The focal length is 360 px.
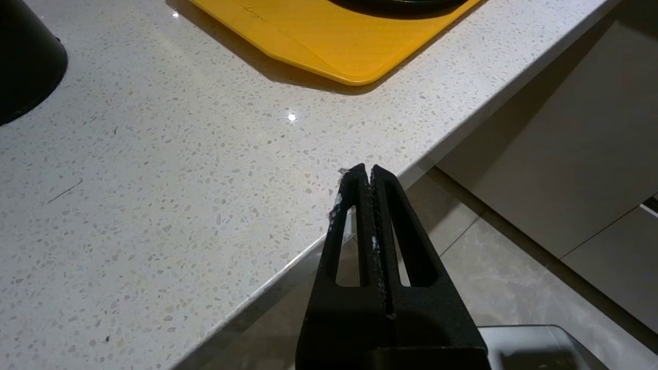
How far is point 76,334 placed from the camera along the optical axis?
0.642 ft

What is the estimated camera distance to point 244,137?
0.27 meters

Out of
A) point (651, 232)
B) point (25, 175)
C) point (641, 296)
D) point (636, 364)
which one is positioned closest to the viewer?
point (25, 175)

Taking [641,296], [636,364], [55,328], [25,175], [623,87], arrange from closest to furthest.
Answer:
[55,328] → [25,175] → [623,87] → [641,296] → [636,364]

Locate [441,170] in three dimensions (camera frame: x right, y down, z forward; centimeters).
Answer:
(36.1, -4.8, 112.7)

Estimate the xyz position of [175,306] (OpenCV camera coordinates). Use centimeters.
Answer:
(-8.9, 7.0, 20.3)

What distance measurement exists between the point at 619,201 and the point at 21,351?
0.94 metres

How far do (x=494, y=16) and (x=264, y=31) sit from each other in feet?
0.74

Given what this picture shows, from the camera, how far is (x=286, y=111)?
28.2 cm

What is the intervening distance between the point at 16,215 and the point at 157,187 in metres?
0.09

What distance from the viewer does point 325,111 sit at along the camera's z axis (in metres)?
0.28

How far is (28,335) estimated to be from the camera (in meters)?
0.20

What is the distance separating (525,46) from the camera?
32.0 centimetres

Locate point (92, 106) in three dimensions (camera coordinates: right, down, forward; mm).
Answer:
(-194, -64, 291)

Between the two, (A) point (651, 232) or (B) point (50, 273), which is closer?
(B) point (50, 273)

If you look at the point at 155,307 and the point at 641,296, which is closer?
the point at 155,307

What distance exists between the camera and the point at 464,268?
3.462 ft

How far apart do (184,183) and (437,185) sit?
1.07m

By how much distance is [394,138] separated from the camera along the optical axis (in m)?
0.27

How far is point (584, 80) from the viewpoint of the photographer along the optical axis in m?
0.64

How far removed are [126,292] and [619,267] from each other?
39.91 inches

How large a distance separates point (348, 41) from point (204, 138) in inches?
6.17
